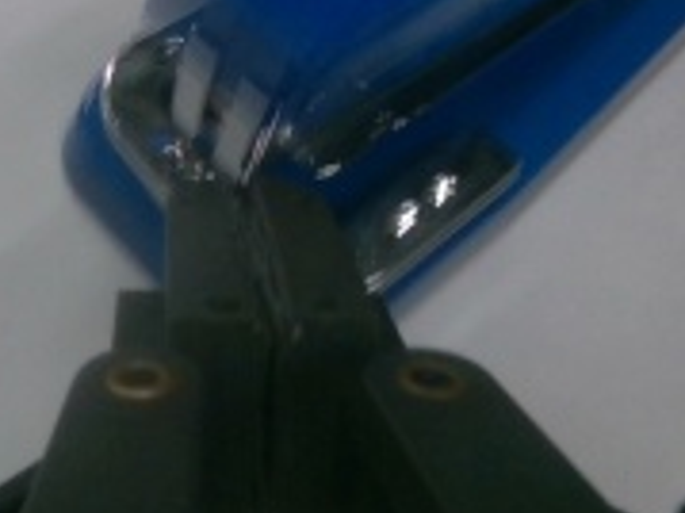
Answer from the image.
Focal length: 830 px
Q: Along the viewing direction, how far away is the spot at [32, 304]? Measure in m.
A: about 0.110 metres
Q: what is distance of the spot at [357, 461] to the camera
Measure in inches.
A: about 2.9 inches
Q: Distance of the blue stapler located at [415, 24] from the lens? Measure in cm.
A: about 9.4 centimetres
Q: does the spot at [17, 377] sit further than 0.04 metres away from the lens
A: yes
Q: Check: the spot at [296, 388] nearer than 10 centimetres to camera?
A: yes
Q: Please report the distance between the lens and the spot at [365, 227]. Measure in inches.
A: about 4.3 inches
